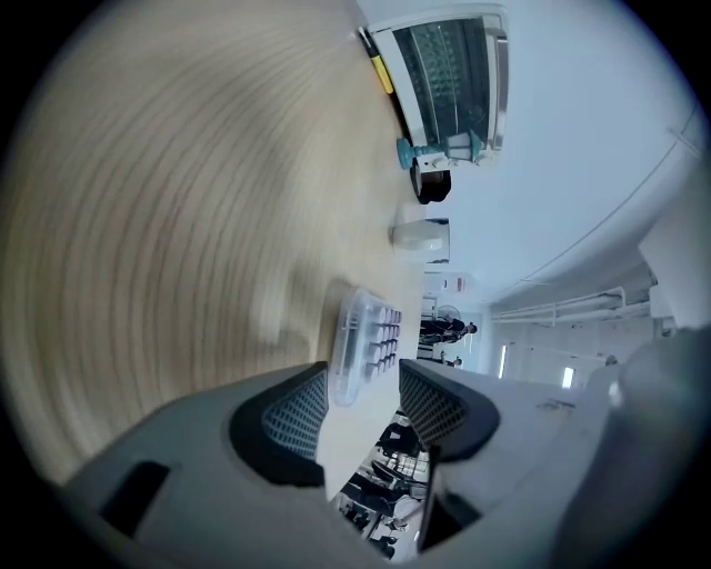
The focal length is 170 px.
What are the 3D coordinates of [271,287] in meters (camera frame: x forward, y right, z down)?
(0.092, -0.051, 0.003)

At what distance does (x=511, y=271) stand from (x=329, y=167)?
2587 millimetres

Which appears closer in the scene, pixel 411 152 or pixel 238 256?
pixel 238 256

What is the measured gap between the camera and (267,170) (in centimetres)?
7.9

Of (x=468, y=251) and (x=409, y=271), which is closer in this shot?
(x=409, y=271)

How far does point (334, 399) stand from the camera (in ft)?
0.504

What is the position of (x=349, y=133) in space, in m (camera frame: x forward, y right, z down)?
(0.150, -0.011, -0.164)

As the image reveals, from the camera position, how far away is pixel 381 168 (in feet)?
0.773

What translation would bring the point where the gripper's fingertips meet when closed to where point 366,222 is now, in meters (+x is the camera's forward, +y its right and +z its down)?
(0.088, 0.000, -0.125)

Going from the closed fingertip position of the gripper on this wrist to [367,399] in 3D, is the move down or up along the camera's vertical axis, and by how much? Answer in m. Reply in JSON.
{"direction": "down", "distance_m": 0.133}

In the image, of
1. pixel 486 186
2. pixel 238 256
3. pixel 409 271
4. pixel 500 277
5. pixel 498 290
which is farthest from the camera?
pixel 498 290

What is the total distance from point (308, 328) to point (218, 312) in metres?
0.066

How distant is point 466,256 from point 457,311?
343.6 centimetres

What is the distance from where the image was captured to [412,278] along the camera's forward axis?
0.504m

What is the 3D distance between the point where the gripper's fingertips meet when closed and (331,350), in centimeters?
5.3

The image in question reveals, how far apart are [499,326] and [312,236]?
558.7 centimetres

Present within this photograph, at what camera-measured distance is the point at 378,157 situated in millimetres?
223

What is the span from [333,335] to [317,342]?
24mm

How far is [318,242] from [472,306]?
17.615 ft

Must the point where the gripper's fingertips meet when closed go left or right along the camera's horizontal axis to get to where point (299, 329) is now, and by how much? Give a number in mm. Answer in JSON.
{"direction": "left", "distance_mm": 50}

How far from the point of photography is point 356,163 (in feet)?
0.550

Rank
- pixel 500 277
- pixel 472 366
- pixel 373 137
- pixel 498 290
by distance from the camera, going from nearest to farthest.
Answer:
pixel 373 137 < pixel 500 277 < pixel 498 290 < pixel 472 366

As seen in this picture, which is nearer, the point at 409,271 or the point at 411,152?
the point at 411,152

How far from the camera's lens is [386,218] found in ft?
0.854

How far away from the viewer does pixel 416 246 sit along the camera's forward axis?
251 millimetres

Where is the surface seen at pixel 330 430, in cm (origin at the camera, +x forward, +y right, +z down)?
(14.7, -3.1, 16.4)

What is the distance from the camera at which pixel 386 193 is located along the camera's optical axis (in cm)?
25.6
